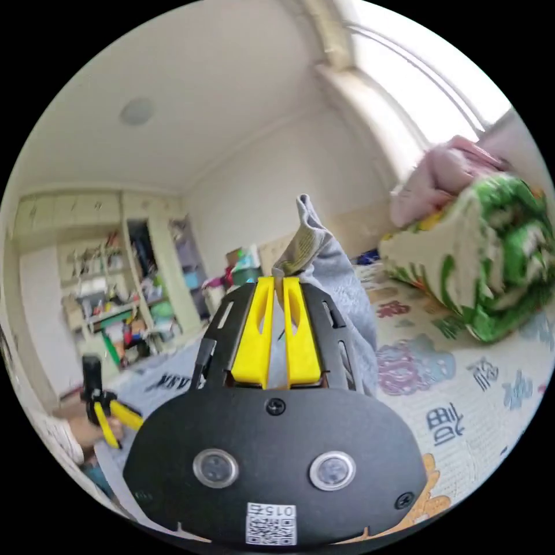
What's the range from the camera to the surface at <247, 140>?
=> around 3.0 metres
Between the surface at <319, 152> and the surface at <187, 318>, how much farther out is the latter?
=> around 1.3 metres
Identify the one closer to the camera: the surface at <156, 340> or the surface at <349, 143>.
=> the surface at <349, 143>
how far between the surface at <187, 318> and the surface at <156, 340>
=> around 1.0 metres
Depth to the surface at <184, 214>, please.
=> around 4.3 metres
